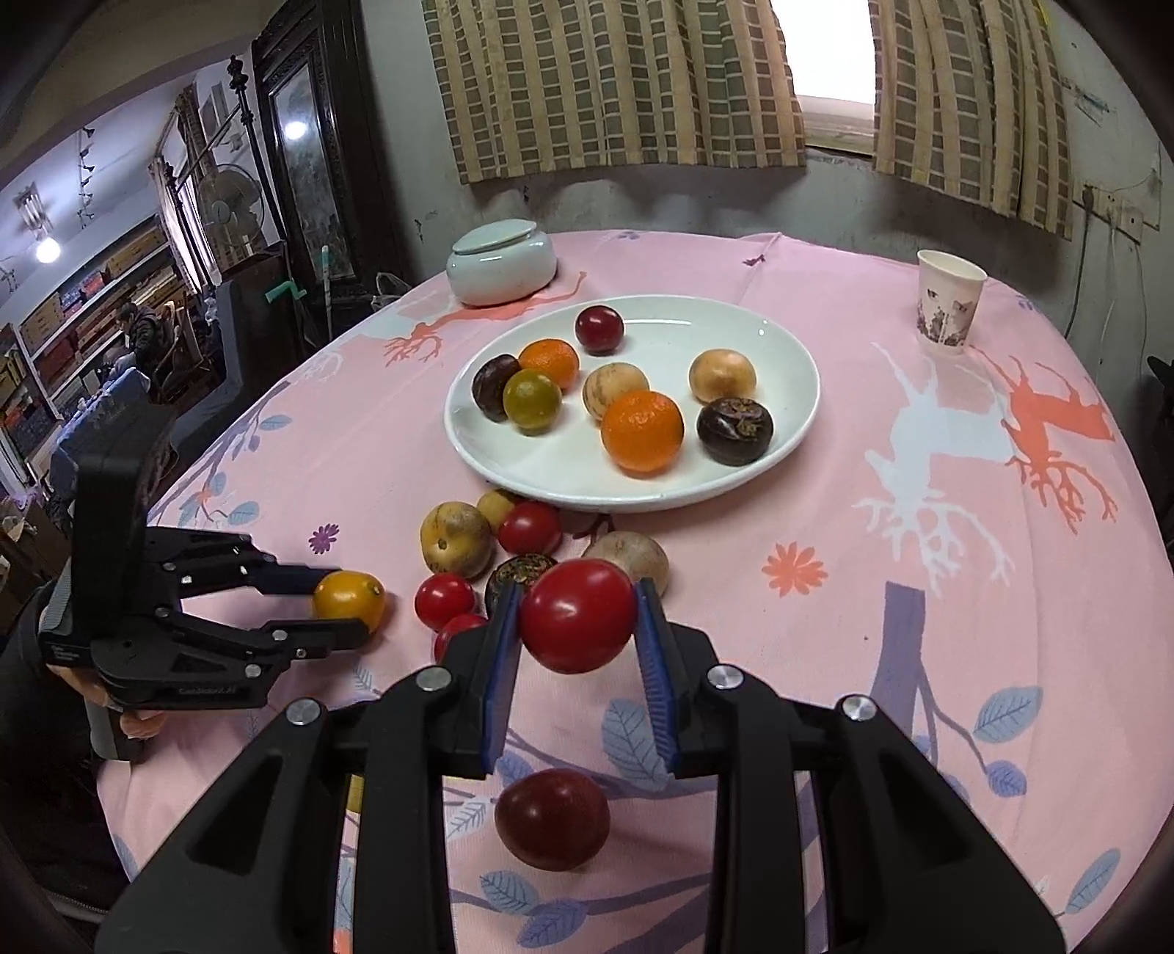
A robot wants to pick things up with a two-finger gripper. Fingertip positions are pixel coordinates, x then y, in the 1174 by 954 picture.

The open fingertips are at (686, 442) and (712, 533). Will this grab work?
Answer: No

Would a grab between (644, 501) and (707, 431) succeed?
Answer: No

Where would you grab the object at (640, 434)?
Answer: [[593, 445], [696, 459]]

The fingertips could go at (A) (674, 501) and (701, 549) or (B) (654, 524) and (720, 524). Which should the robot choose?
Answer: A

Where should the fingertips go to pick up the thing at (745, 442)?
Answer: [[447, 446], [572, 402]]

